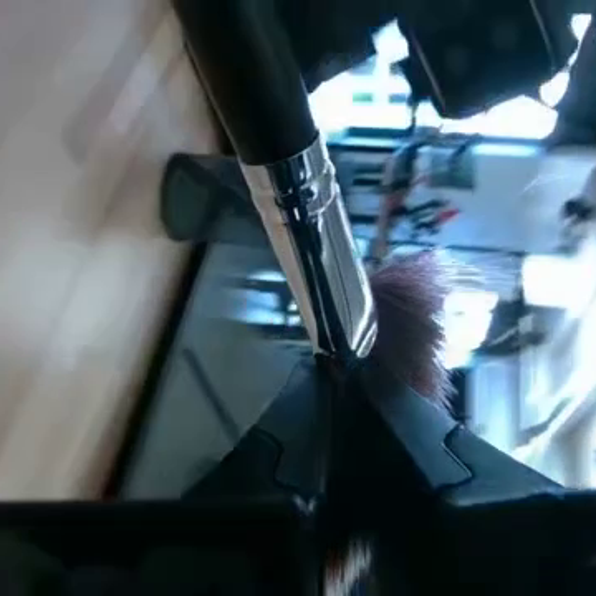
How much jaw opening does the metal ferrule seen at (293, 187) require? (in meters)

0.013 meters

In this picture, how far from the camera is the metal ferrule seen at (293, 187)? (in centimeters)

8.6 centimeters

